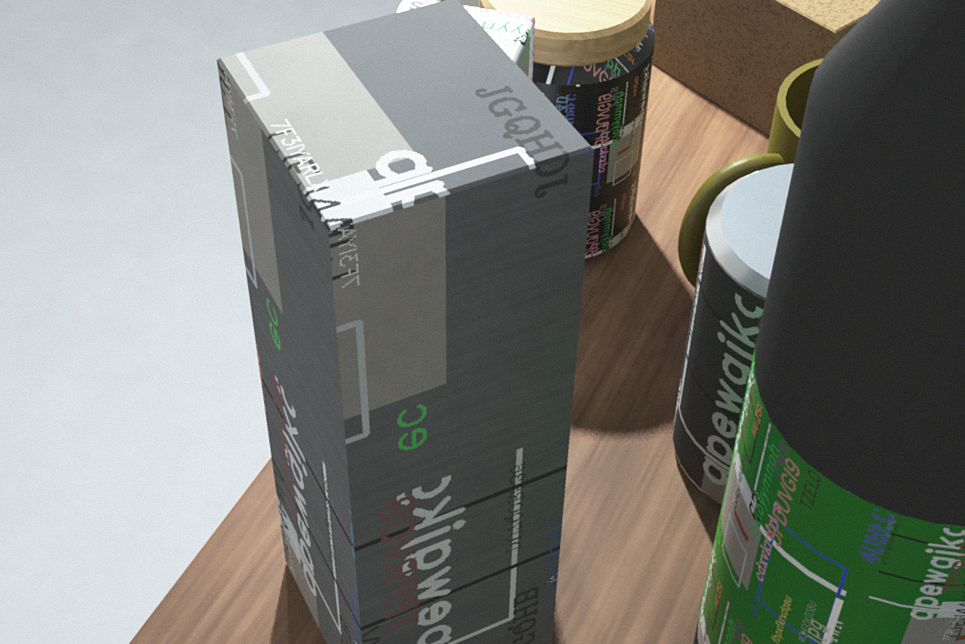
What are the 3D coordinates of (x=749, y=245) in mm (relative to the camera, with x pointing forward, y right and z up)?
(450, 84, 24)

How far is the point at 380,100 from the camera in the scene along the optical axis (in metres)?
0.34

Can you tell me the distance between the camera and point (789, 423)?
327 millimetres

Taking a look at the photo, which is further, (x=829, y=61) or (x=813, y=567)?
(x=813, y=567)

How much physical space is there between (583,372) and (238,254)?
3.905ft

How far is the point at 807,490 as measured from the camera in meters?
0.33

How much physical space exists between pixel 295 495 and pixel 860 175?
223 mm

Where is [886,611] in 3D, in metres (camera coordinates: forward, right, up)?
(0.340, 0.097, -0.069)

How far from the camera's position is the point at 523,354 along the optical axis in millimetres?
362

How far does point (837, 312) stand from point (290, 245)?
12.8 centimetres

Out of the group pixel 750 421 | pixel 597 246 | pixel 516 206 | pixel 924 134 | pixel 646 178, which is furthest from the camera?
pixel 646 178

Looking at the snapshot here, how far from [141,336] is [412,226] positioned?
1336mm

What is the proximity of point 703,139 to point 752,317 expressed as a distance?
9.50 inches

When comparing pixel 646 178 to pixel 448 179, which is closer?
pixel 448 179

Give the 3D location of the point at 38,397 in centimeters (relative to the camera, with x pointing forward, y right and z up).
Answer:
(153.1, -47.8, -8.1)

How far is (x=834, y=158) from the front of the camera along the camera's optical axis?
28.1 centimetres

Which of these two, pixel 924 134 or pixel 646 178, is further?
pixel 646 178

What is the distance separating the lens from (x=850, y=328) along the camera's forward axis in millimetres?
295

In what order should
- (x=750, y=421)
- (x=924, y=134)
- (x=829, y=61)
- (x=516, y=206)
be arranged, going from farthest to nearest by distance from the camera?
1. (x=750, y=421)
2. (x=516, y=206)
3. (x=829, y=61)
4. (x=924, y=134)

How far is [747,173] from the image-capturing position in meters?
0.52

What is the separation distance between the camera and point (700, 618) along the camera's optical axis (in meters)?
0.42

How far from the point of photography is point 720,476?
501 mm

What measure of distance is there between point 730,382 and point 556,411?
0.349 feet
